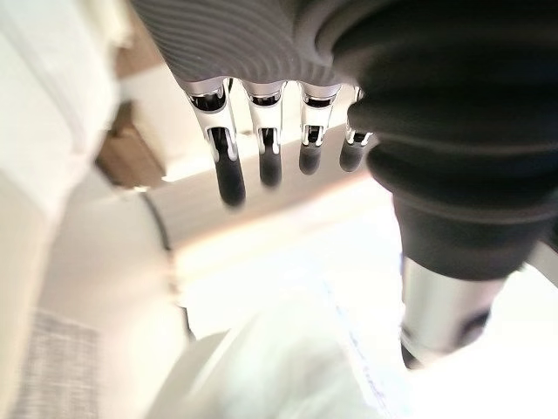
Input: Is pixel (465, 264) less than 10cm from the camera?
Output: yes
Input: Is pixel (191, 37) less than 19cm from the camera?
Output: yes
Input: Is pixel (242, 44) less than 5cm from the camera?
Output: no
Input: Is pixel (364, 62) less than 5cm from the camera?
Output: no
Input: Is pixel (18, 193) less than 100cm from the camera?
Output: yes
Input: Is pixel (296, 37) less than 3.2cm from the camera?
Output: no
